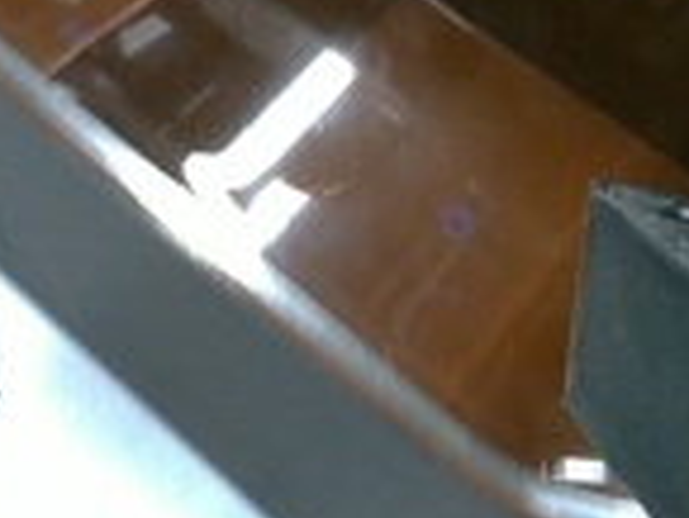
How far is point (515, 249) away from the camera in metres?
0.226

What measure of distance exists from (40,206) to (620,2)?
0.439 feet

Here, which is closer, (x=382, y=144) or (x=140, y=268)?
(x=140, y=268)

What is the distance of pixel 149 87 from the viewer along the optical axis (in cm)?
20.3

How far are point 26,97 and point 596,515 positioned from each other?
95 millimetres

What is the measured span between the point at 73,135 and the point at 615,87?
0.465ft

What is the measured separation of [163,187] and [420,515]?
5.8 cm

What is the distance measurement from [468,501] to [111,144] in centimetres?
6.8

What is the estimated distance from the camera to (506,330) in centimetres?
21.5

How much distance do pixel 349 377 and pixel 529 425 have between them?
0.259 ft

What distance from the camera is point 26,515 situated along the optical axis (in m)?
0.176

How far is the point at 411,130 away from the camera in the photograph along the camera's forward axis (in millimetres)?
235

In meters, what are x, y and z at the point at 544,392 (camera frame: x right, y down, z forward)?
(0.038, 0.025, 0.210)

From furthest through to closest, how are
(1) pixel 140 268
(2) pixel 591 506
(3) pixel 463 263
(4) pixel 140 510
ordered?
(3) pixel 463 263
(4) pixel 140 510
(1) pixel 140 268
(2) pixel 591 506

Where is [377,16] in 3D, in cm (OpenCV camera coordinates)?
(0.7, -5.9, 25.0)

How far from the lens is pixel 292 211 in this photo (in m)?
0.217

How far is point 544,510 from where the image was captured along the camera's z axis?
0.131 m

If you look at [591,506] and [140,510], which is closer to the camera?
[591,506]

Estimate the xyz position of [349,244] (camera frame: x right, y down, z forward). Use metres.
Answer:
(0.000, -0.003, 0.216)

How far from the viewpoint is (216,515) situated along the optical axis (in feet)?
0.606

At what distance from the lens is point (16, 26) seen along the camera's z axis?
8.80 inches

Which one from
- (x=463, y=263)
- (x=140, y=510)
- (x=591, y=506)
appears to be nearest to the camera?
(x=591, y=506)
